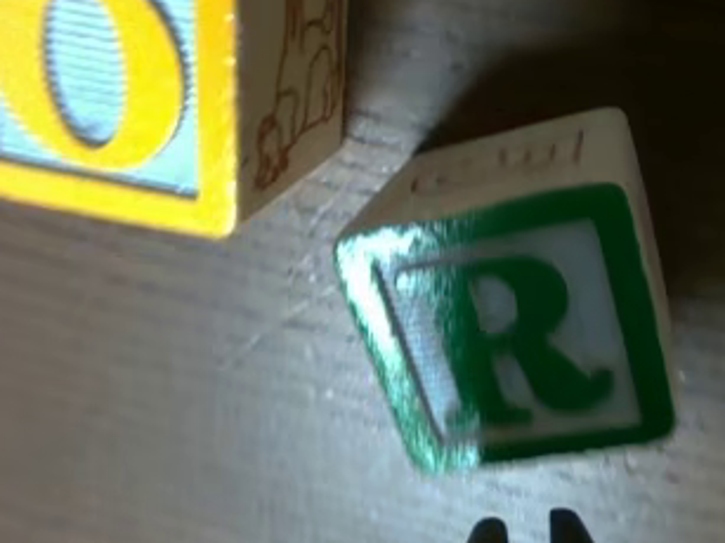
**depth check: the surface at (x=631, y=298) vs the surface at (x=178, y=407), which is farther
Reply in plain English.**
the surface at (x=178, y=407)

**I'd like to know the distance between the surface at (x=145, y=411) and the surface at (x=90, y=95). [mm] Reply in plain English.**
About 72 mm.

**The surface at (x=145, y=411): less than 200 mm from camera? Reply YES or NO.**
YES

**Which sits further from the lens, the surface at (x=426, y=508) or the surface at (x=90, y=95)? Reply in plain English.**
Probably the surface at (x=426, y=508).

